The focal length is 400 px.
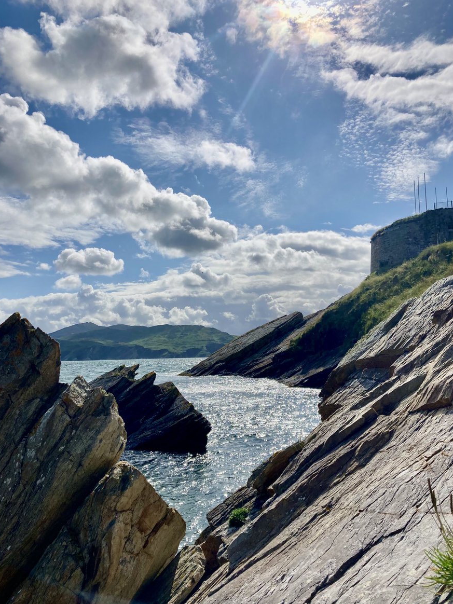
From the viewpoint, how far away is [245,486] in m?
20.2

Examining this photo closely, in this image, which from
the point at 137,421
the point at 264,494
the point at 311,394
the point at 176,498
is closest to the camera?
the point at 264,494

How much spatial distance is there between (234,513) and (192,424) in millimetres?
25545

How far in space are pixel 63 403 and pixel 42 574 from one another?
6.15m

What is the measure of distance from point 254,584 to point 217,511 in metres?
9.61

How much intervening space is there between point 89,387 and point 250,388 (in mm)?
62296

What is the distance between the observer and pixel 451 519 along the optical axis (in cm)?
785

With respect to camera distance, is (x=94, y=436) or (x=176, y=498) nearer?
(x=94, y=436)

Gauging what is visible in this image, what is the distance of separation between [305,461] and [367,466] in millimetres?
3575

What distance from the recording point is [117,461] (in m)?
17.3

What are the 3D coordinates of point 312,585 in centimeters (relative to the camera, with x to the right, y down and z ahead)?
(193, 638, 901)

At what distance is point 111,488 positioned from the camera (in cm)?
1523

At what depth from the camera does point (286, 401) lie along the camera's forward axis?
6371 cm

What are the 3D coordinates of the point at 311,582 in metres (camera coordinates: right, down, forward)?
(1.93, 6.39, 9.09)

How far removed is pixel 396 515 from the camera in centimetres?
948

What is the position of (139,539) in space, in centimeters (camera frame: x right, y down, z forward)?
(-333, 908, 1532)

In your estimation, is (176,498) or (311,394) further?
(311,394)

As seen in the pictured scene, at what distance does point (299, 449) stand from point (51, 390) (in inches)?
472

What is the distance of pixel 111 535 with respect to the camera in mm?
14369

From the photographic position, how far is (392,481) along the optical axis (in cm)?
1080

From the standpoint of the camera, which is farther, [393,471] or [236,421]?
[236,421]

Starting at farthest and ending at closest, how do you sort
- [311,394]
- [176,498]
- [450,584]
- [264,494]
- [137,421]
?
[311,394] > [137,421] > [176,498] > [264,494] > [450,584]

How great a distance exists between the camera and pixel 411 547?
8049 mm
